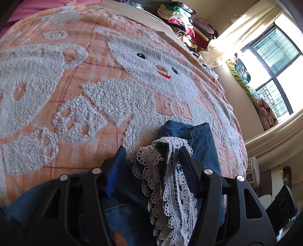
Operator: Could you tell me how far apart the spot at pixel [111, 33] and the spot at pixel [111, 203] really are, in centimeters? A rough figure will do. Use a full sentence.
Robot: The spot at pixel [111, 33] and the spot at pixel [111, 203] are 37 centimeters apart.
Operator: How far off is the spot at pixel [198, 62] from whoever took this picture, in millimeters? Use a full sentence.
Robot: In this image, the depth of the spot at pixel [198, 62] is roughly 524 millimeters.
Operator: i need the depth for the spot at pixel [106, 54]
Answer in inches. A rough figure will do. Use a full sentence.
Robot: The camera is separated from the spot at pixel [106, 54] by 7 inches.
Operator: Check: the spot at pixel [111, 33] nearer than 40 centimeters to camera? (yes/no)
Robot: Yes.
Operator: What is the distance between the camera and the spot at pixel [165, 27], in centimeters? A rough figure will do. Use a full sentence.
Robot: The spot at pixel [165, 27] is at a depth of 84 centimeters.
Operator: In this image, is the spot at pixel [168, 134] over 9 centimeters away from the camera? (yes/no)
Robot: Yes.
